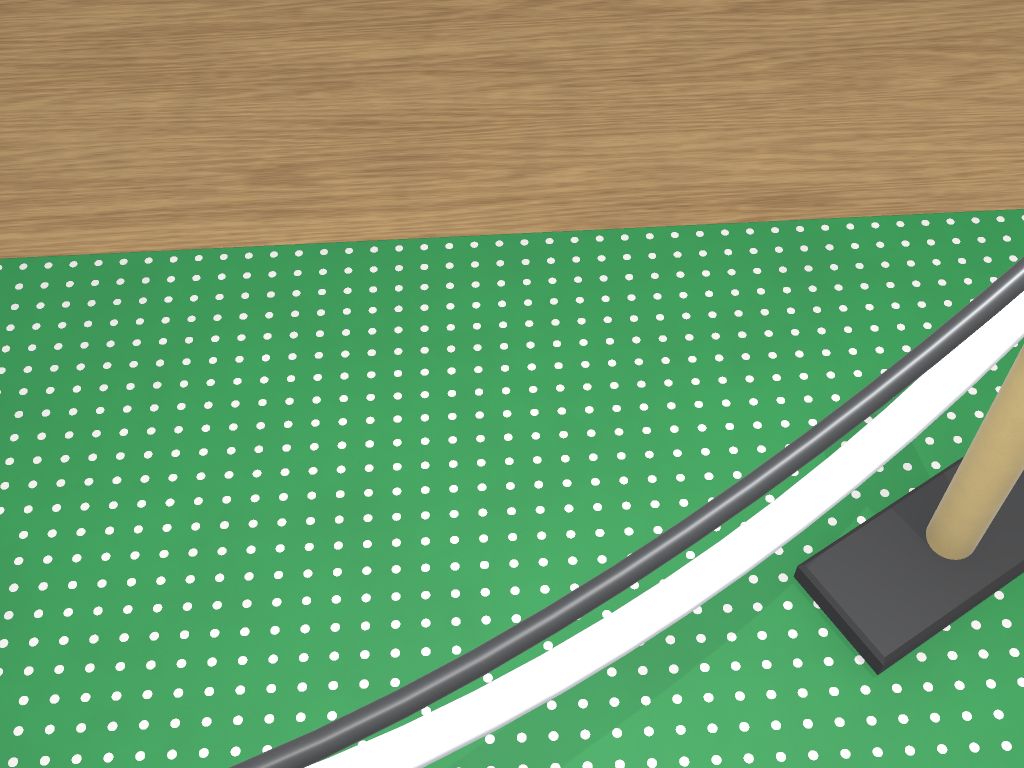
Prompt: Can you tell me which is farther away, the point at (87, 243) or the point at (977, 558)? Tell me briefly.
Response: Looks like the point at (87, 243).

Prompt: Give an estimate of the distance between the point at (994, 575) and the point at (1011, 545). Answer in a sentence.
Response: The distance is about 0.017 m.

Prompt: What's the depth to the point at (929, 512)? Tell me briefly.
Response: About 0.565 m.

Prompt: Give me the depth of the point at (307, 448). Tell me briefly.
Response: Around 0.608 m.

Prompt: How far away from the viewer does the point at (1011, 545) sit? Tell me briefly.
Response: About 0.555 m.

